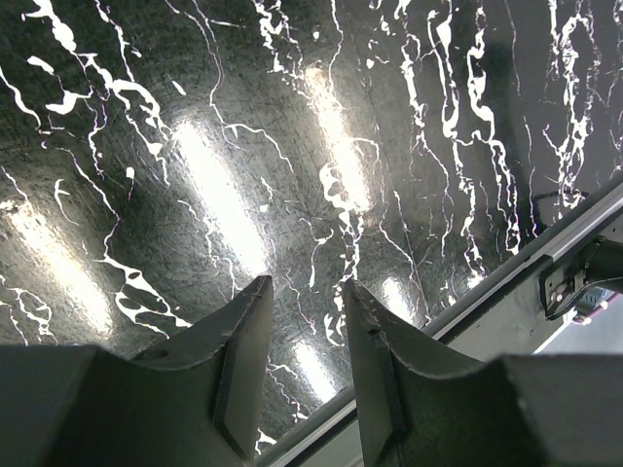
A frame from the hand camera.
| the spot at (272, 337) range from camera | 0.31 meters |
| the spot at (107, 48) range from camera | 0.21 meters |
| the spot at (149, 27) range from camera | 0.21 meters |
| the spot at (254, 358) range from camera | 0.11 meters |
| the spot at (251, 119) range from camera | 0.26 meters |
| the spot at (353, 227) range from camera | 0.32 meters |
